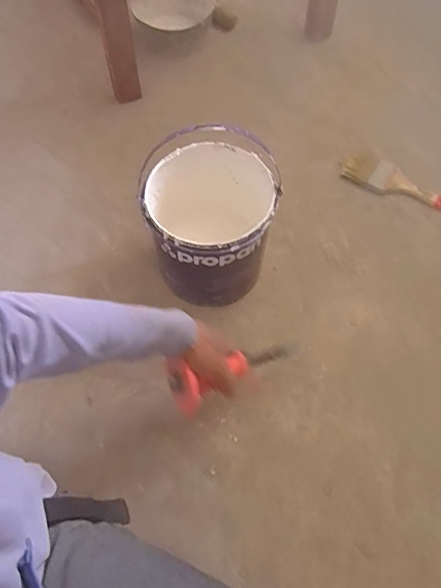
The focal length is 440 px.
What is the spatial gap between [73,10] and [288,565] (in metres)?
1.25

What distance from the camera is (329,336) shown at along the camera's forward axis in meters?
0.70

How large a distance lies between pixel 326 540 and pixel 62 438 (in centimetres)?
36.8

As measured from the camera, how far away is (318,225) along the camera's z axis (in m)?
0.78

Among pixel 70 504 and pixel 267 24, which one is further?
pixel 267 24

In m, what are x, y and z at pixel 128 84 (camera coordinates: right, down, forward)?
(-0.194, -0.441, 0.878)

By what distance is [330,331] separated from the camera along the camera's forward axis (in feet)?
2.30

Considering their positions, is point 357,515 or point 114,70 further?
point 114,70

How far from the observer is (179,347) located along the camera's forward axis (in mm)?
504

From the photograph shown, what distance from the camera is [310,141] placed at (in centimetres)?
86.8

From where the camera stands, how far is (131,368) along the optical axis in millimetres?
657

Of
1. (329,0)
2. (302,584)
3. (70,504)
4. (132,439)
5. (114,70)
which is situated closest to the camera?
(70,504)

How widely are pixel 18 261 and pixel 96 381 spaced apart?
0.833 feet

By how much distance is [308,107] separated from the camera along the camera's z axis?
36.25 inches

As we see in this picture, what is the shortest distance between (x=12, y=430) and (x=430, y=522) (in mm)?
564

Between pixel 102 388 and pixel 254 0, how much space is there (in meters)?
1.05

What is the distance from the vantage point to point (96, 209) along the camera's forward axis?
0.78 metres

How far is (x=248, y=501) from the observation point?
60.0 centimetres

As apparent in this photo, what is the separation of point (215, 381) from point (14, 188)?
0.54 meters

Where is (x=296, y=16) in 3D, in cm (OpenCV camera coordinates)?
(19.9, -72.5, 108.9)

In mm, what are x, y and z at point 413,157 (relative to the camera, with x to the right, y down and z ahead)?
(374, -267, 845)

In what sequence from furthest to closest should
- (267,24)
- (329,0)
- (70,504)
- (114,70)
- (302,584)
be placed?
(267,24) > (329,0) > (114,70) > (302,584) > (70,504)
